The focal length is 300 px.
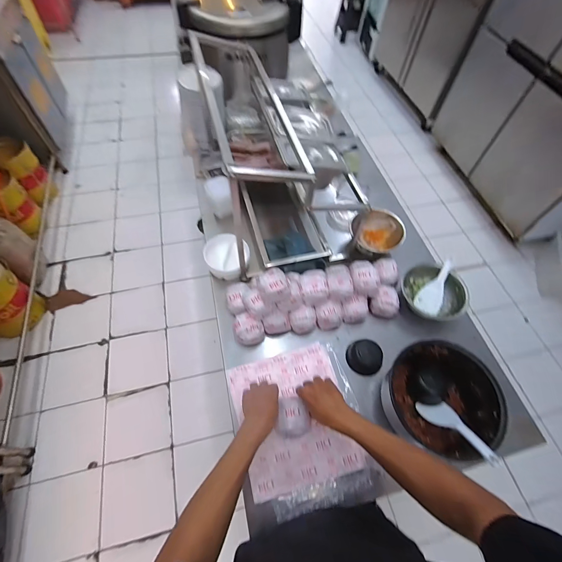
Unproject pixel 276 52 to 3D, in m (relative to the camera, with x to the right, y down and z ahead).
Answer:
(-0.015, -0.850, 1.116)

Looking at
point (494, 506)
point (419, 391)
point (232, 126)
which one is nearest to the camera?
point (494, 506)

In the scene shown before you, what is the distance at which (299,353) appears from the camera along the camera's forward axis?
0.769 metres

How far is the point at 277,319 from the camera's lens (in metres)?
0.762

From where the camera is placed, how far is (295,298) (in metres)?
0.763

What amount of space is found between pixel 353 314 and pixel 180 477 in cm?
114.1

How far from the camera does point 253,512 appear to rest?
585 millimetres

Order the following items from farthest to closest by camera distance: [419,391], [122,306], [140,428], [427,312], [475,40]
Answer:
[475,40] > [122,306] > [140,428] > [427,312] > [419,391]

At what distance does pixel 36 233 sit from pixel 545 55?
3.014 m

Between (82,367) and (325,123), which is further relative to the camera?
(82,367)

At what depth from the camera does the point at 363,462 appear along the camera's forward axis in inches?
25.15

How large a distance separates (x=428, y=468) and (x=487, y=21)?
2708 mm

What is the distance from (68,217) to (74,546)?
1.789 metres

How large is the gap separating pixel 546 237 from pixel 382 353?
1885 millimetres

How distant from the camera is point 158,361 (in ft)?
5.114

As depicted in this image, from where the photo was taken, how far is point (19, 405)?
4.463 feet

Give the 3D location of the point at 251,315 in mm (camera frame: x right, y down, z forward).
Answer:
(-75, 87, 761)

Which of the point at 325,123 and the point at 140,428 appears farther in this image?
the point at 140,428

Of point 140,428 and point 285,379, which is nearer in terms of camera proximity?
point 285,379

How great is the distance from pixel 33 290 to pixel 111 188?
0.939 m

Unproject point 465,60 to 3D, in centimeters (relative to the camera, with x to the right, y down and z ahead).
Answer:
(128.6, -154.2, 209.4)

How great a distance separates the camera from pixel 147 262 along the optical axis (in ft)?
6.127

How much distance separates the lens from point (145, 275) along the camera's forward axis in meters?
1.820
